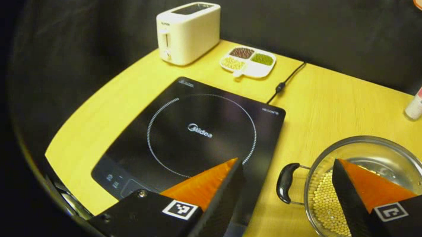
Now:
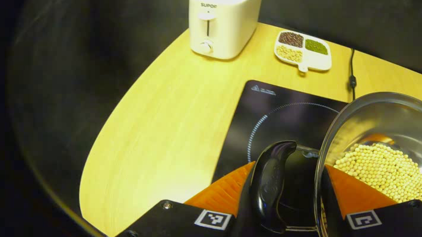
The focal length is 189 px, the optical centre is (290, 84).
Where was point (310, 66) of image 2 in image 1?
[245, 73]
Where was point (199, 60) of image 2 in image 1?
[163, 65]
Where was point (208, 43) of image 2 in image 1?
[167, 52]
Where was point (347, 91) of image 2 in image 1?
[273, 95]
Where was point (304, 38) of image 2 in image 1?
[255, 52]
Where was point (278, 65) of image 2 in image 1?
[220, 71]
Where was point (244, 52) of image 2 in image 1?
[199, 61]
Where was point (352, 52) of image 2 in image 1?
[302, 65]
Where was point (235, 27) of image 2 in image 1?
[184, 40]
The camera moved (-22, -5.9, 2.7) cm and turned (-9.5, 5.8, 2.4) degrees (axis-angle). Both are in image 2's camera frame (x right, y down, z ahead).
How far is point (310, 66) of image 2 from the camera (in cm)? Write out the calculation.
Match in image 1: (245, 73)
Lens distortion: small
With the camera's turn undone = (245, 73) rotated by (9.5, -5.8, -2.4) degrees = (222, 43)
Shift in x = 222 - 310 = -88 px
Pixels from centre = 222 - 290 = -68 px
Depth = (focal length * move right - pixels from centre * move ahead) / shift = (189 * (-22) - (-68) * 2.7) / (-88) = (-4158 - (-183.6)) / (-88) = -3974.4 / (-88) = 45.2 cm
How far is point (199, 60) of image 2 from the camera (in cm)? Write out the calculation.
Match in image 1: (163, 65)
Lens distortion: too large to triangulate
Depth by eye ~ 38.3 cm
